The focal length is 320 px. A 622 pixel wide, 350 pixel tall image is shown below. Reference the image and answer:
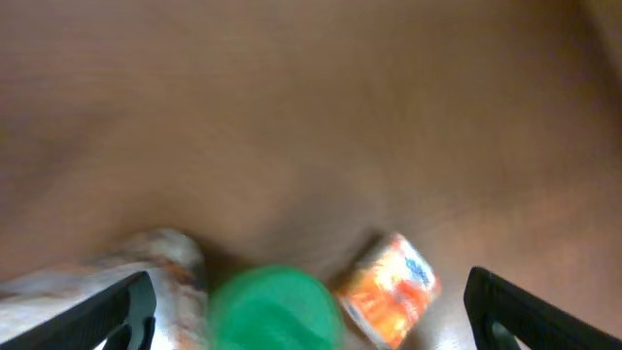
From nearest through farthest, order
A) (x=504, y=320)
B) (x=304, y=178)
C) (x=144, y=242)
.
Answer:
1. (x=504, y=320)
2. (x=144, y=242)
3. (x=304, y=178)

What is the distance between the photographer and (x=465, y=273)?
304 mm

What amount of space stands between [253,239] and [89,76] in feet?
0.536

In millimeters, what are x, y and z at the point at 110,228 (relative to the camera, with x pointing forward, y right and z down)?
(202, -130, 34)

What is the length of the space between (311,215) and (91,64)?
0.640 ft

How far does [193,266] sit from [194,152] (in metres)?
0.082

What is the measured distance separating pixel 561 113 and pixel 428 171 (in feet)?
0.915

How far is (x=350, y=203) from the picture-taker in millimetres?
274

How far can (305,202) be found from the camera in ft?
0.848

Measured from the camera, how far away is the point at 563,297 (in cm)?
35.0

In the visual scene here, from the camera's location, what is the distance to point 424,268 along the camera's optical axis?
25.4 cm

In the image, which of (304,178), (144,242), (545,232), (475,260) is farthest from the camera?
(545,232)

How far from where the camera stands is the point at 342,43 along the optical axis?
31.6cm

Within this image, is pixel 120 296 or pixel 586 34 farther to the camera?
pixel 586 34

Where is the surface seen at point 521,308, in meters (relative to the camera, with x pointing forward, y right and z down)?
(0.072, 0.049, 0.031)

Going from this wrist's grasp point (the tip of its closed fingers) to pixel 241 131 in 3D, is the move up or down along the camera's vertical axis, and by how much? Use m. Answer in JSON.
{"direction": "up", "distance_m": 0.069}

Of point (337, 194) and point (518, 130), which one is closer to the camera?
point (337, 194)

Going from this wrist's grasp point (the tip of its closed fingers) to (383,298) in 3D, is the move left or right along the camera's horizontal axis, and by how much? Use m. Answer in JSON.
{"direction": "right", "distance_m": 0.055}

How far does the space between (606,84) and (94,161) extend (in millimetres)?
717

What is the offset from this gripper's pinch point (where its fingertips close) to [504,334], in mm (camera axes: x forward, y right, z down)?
(-15, 50, 7)

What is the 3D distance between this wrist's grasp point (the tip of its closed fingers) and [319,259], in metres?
0.159

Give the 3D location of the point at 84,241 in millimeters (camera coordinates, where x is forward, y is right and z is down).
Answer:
(195, -142, 41)

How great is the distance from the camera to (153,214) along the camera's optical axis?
21.4 cm

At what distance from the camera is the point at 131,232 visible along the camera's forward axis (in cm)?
20.6

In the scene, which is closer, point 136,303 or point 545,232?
point 136,303

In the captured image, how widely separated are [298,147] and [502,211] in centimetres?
24.3

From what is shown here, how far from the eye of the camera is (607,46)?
1.789 ft
